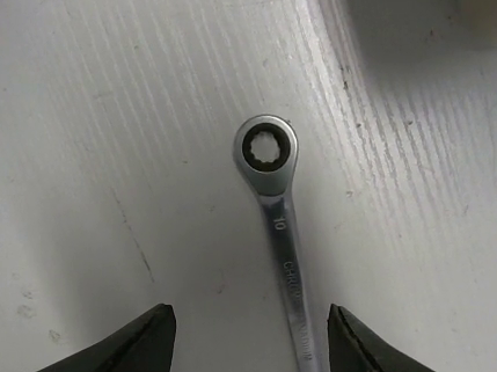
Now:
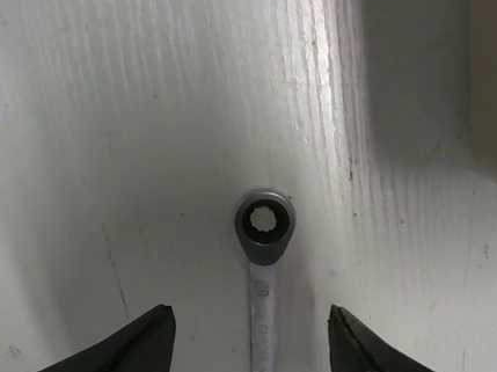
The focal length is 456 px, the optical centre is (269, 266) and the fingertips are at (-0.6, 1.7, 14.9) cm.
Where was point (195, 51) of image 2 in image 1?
out of view
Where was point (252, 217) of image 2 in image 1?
[253, 147]
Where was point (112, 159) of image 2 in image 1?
[109, 120]
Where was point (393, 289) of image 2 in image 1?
[417, 199]
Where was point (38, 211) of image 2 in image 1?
[52, 188]
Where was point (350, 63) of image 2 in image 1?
out of view
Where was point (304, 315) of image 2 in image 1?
[329, 244]
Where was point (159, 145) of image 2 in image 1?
[149, 95]
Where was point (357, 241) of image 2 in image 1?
[367, 154]
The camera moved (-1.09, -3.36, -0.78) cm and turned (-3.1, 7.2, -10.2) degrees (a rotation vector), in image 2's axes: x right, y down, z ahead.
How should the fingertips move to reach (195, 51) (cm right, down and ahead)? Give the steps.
In image 1: out of view, so can't triangulate
Estimated depth ≈ 14.4 cm
Right of the camera = (x − centre x) × depth ÷ focal length = (195 − 269) × 14.4 ÷ 456 = -2.3 cm
Down from the camera = (y − centre y) × depth ÷ focal length = (51 − 266) × 14.4 ÷ 456 = -6.8 cm
Offset = (right, down, depth) − fingertips = (-2.3, -6.8, 14.4) − (-0.6, 1.7, 14.9) = (-1.7, -8.5, -0.5) cm
Would the fingertips close on that exact spot? no
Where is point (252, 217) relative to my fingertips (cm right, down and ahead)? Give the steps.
In image 1: (253, 147)
Lens distortion: small
With the camera's turn undone = (253, 147) rotated by (3.1, -7.2, 10.2) degrees = (219, 113)
Parallax in y = 113 − 217 = -104 px
Pixels from centre = 113 − 266 = -153 px
Depth = (focal length × move down − pixels from centre × move ahead) ÷ parallax = (456 × (-3.36) − (-153) × (-0.78)) ÷ (-104) = (-1532.16 − 119.34) ÷ (-104) = -1651.5 ÷ (-104) = 15.9 cm
Right of the camera = (x − centre x) × depth ÷ focal length = (252 − 269) × 15.9 ÷ 456 = -0.6 cm
Down from the camera = (y − centre y) × depth ÷ focal length = (217 − 266) × 15.9 ÷ 456 = -1.7 cm
Offset = (right, down, depth) − fingertips = (-0.6, -1.7, 15.9) − (-0.6, 1.7, 14.9) = (0.0, -3.4, 1.0) cm
Would the fingertips close on that exact spot? no
